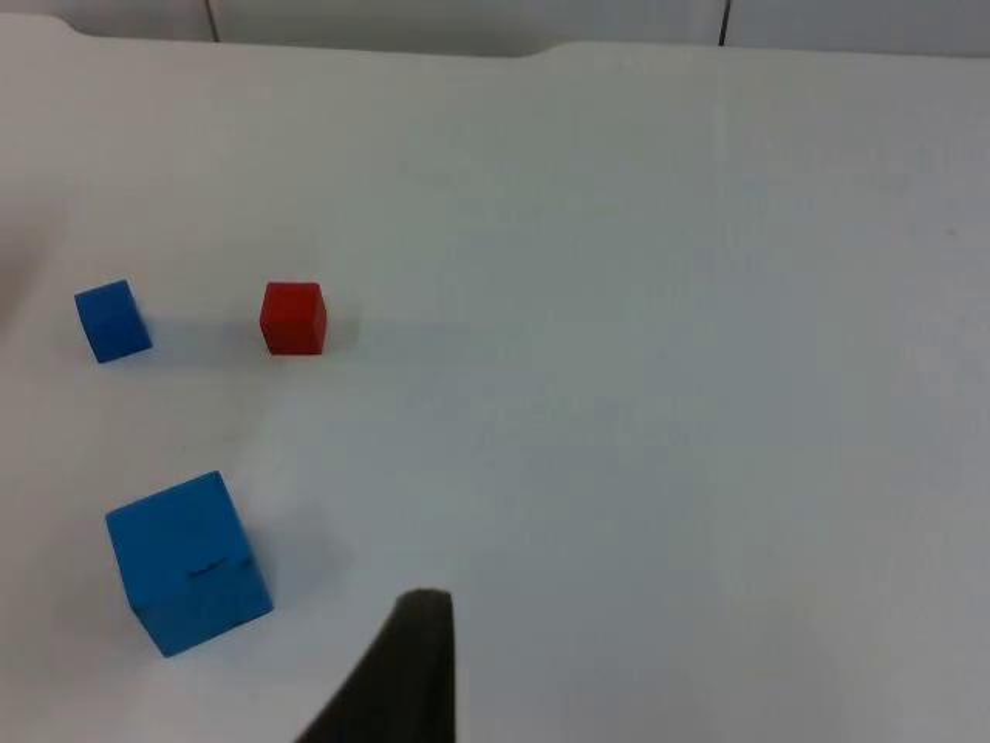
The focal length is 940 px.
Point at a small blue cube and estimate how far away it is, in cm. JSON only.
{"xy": [113, 319], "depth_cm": 50.5}
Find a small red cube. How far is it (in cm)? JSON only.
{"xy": [294, 316], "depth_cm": 50.2}
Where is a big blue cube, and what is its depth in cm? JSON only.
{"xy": [187, 564], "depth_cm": 38.4}
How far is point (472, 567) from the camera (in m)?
0.433
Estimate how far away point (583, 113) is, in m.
0.666
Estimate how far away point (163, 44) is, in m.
0.737
